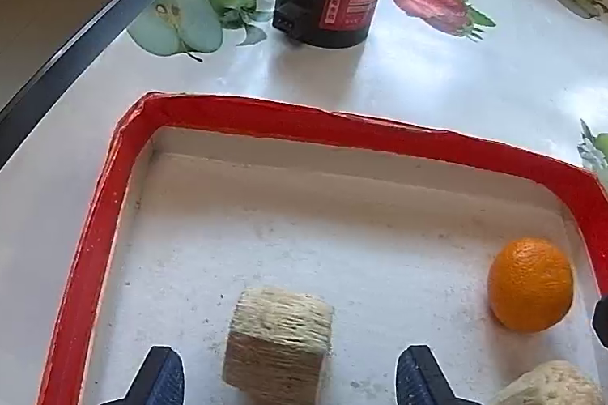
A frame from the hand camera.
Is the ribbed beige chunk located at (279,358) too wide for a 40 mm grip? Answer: No
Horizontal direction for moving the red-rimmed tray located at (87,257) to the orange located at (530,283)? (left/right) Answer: Right
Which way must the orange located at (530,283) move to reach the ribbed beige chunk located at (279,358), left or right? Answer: Left
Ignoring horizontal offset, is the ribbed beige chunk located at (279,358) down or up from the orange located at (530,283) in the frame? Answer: Down
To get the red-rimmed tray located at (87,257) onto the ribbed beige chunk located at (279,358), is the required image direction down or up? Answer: Down
